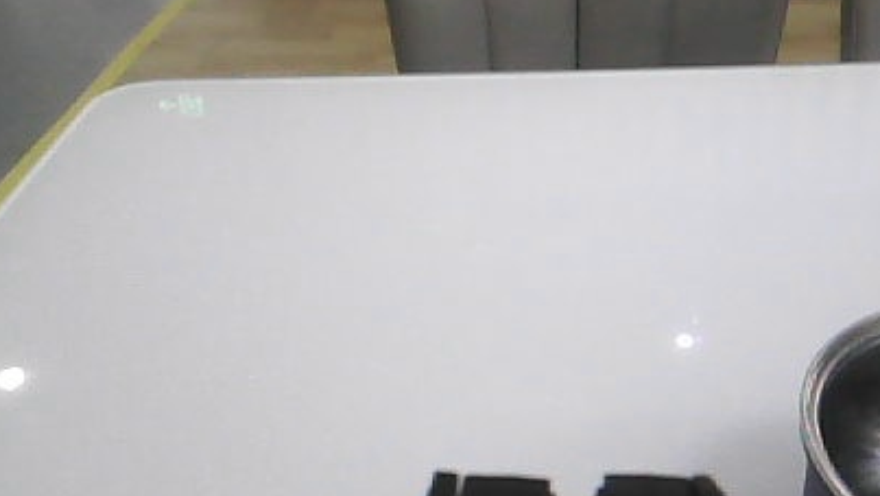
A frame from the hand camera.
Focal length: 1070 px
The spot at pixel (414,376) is 0 millimetres above the table.
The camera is 338 millimetres above the table.
